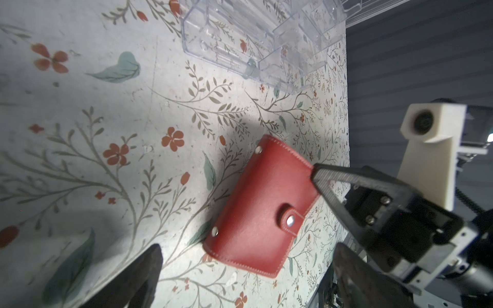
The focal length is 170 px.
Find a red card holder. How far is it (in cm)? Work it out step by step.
Pixel: (274, 195)
Endpoints: (232, 191), (300, 227)
Apparent span = √((300 − 232)² + (227 − 191)²) = 77 px
Physical span ≈ 6.8 cm
Depth = focal length × physical span / apparent span = 170 × 6.8 / 77 = 15.0 cm
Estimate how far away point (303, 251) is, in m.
0.30
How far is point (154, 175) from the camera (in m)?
0.12
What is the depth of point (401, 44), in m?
0.57
